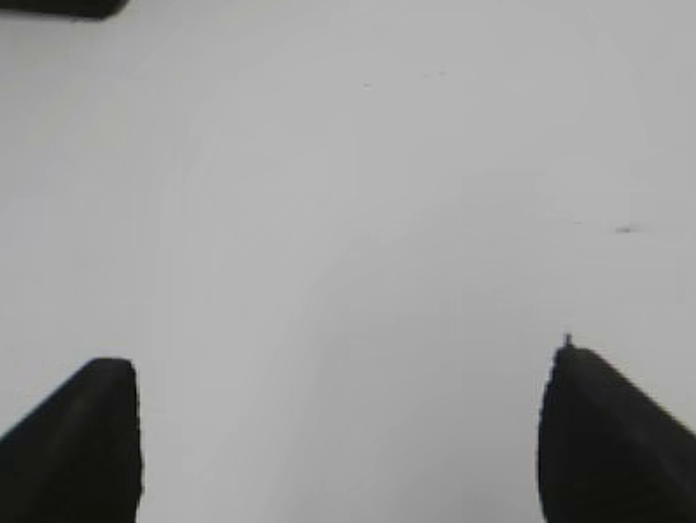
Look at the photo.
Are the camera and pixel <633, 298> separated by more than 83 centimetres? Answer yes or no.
No
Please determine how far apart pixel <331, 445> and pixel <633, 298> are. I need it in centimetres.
14.5 centimetres
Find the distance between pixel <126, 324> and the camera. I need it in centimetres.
35.7 centimetres
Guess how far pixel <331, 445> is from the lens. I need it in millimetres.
335 millimetres
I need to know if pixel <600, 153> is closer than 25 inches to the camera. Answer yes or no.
Yes
